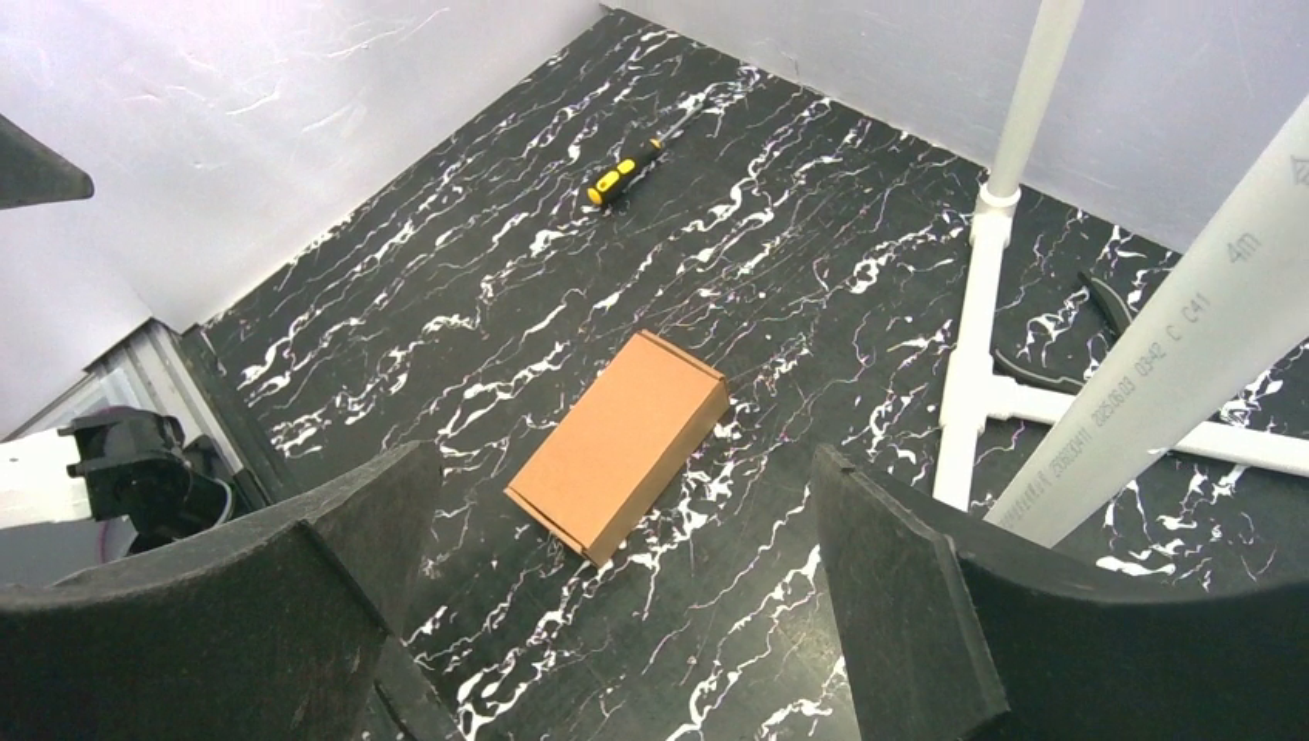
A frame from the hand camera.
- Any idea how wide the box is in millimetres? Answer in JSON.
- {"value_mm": 101}
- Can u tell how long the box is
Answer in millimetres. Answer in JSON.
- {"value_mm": 183}
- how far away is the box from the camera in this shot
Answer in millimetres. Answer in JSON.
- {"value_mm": 532}
